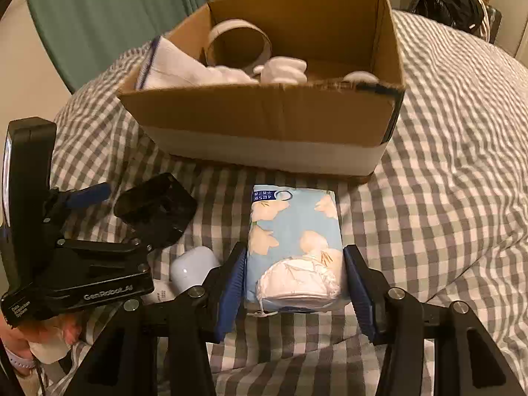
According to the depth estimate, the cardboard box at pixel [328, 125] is 14.4 cm from the camera.
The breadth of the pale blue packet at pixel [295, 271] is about 4.7 cm.
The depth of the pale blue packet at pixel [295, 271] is 9.8 cm.
